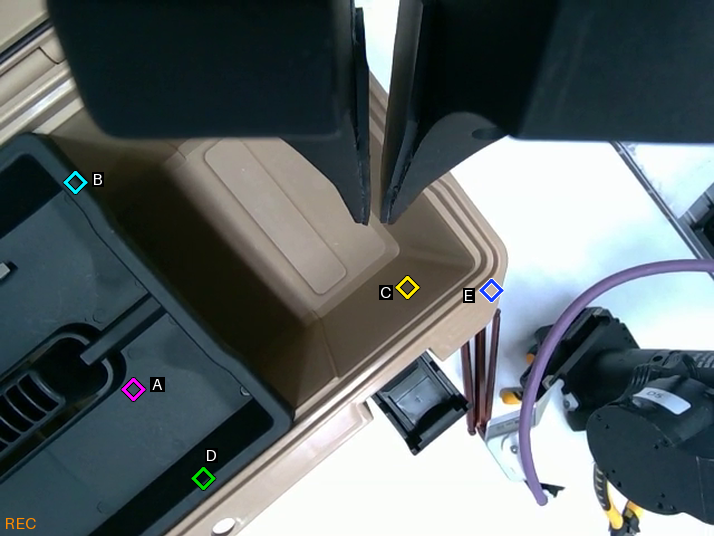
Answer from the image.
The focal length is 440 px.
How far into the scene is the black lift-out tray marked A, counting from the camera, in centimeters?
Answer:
Roughly 27.0 centimeters from the viewpoint.
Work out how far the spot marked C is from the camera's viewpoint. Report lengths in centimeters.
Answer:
About 31.2 centimeters from the camera.
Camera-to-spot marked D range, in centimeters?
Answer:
Close to 23.8 centimeters.
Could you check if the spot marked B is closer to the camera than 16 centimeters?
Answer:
no
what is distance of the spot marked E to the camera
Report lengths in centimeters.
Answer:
The camera is 25.2 centimeters from the spot marked E.
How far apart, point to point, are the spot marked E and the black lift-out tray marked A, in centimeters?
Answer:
That's roughly 22.6 centimeters.
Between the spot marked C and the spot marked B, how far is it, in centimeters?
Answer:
20.9 centimeters or so.
